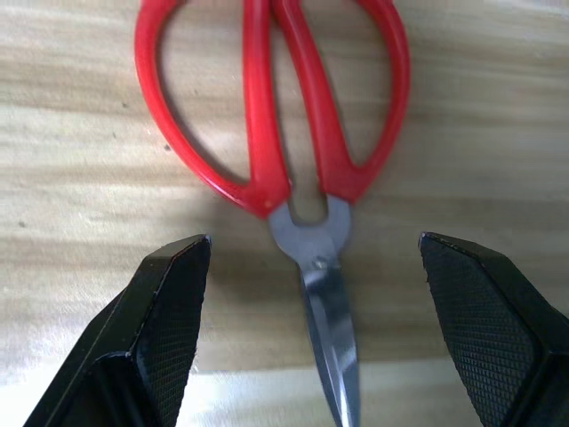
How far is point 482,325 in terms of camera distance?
73mm

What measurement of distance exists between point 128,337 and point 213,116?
87 millimetres

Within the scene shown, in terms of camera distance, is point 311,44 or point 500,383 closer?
point 500,383

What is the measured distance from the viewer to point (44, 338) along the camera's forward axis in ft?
0.358

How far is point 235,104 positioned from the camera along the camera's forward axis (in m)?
0.129

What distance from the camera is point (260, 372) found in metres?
0.120

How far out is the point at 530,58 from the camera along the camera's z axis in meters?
0.157

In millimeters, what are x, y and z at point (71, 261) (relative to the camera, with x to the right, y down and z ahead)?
(-69, 15, 113)

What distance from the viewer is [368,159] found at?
0.436 ft

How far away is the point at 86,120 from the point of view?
4.68 inches

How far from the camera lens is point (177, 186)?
0.399ft

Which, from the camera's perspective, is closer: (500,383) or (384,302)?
(500,383)

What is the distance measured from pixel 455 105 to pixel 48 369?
178 mm

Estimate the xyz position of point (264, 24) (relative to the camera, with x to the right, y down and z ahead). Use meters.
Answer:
(-0.006, -0.068, 0.124)

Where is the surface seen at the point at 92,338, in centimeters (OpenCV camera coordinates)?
(-3.4, 2.2, 6.2)

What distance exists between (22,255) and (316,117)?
4.27 inches

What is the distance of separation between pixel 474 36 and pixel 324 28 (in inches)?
2.73

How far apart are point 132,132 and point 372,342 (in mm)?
113

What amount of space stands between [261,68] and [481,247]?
0.298 ft

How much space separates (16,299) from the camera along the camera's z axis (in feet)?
0.357
